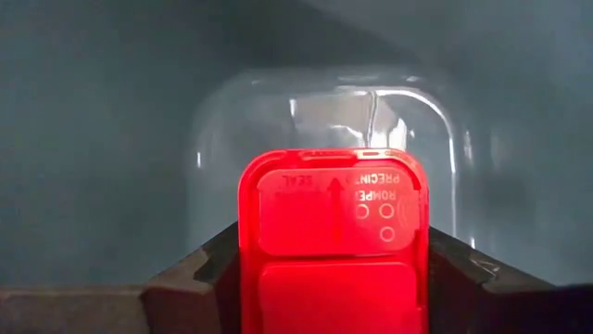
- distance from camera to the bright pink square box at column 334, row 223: 6.9 cm.
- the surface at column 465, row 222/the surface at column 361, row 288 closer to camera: The surface at column 361, row 288.
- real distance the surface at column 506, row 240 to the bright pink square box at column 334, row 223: 14.4 cm.
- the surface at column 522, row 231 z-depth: 16.4 cm.
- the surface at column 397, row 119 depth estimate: 16.2 cm.
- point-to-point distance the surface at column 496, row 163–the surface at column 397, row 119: 5.9 cm.
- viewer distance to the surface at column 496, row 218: 16.3 cm.
